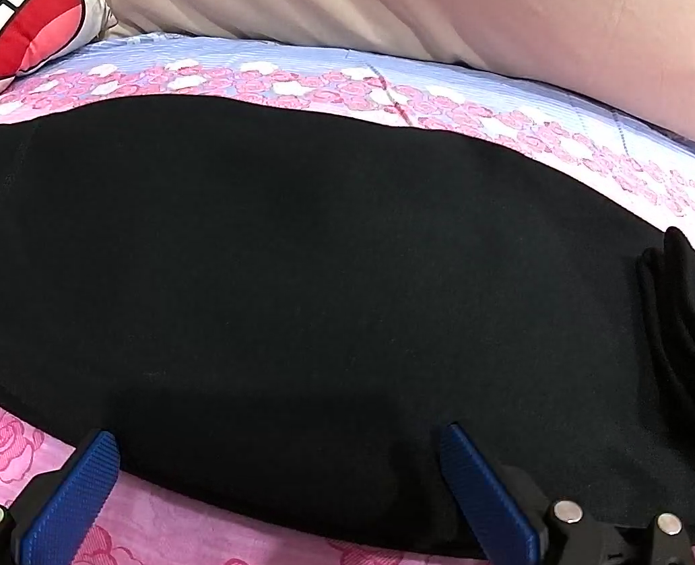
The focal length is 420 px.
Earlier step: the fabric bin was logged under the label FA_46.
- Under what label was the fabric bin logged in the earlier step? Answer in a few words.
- Label FA_46
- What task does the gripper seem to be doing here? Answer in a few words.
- Folding or handling black fabric
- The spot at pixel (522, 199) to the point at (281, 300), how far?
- 5.7in
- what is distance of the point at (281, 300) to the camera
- 5.7in
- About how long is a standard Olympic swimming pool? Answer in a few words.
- 50 metres long
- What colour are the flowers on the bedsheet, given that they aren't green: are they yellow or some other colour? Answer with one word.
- Pink
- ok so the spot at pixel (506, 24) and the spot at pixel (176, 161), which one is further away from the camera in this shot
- the spot at pixel (506, 24)
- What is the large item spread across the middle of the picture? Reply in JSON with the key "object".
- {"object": "black cloth"}
